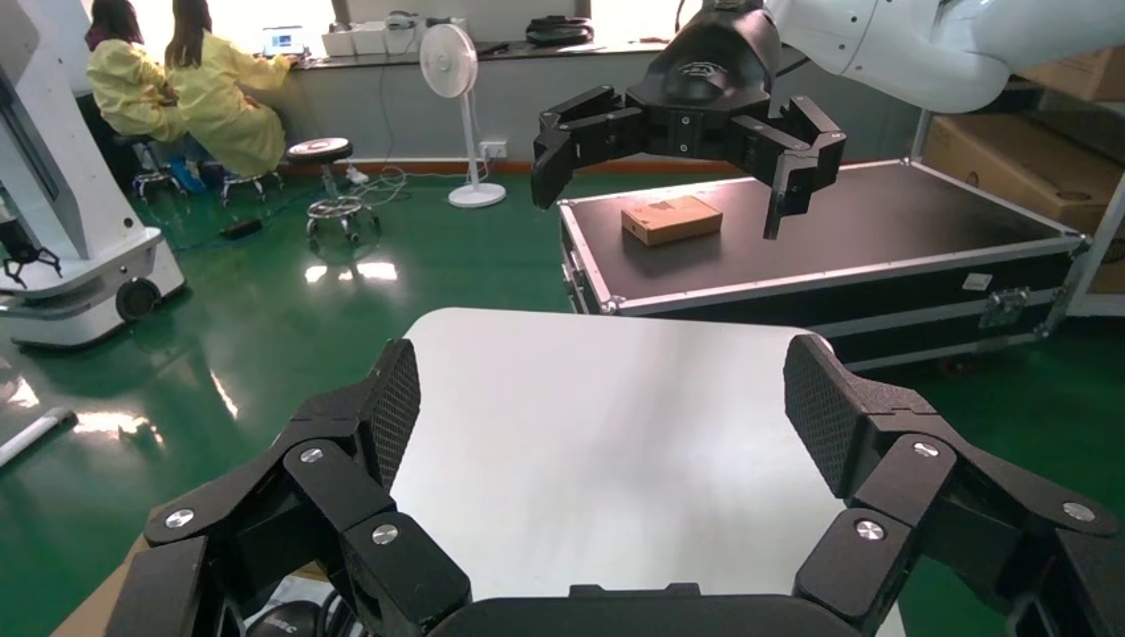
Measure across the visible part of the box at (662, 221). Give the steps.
Physical span ~ 25.8 cm
Edge pixels: (624, 230), (715, 210)
Span in pixels = sqrt((715 - 624)**2 + (230 - 210)**2) = 93 px
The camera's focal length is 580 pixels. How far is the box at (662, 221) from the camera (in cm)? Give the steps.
Distance from the camera = focal length * physical span / span in pixels = 580 * 25.8 / 93 = 160.9 cm
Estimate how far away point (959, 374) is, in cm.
166.9
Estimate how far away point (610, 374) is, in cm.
71.4
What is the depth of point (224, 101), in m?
2.802
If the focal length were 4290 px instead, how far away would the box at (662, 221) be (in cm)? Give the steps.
Distance from the camera = focal length * physical span / span in pixels = 4290 * 25.8 / 93 = 1190.1 cm
